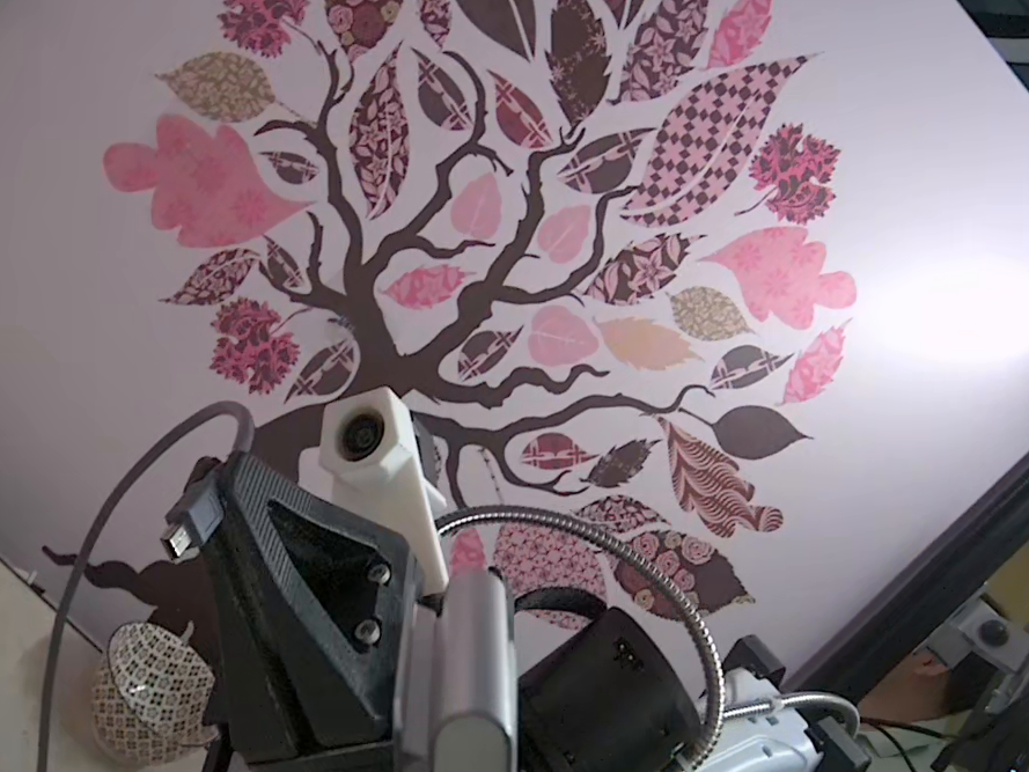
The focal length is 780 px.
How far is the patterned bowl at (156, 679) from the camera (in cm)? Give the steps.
True size ≈ 10.8 cm
Edge pixels: (152, 625), (152, 764)
Size in pixels = 764 - 625 = 139 px
Depth = focal length · true size / size in pixels = 780 · 10.8 / 139 = 60.6 cm
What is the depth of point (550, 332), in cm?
74.2
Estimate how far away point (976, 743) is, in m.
0.624
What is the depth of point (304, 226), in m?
0.720
